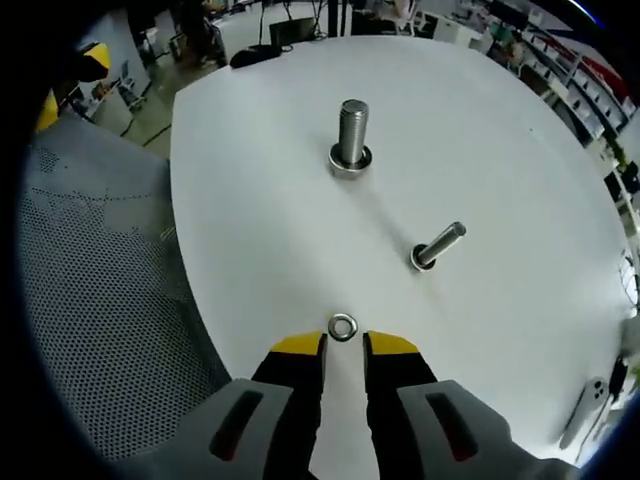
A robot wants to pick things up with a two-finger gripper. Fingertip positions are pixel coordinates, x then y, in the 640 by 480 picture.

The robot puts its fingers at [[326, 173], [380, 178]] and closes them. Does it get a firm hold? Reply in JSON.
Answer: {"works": false, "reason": "misses"}

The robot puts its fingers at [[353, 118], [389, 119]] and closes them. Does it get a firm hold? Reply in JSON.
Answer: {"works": false, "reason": "misses"}

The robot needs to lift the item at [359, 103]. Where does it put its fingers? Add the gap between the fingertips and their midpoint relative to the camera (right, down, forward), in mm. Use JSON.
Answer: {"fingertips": [[328, 140], [374, 139]], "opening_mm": 35, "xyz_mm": [12, -75, 147]}

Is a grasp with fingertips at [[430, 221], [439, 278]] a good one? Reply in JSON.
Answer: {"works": true}

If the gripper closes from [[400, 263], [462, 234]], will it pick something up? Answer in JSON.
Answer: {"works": true}

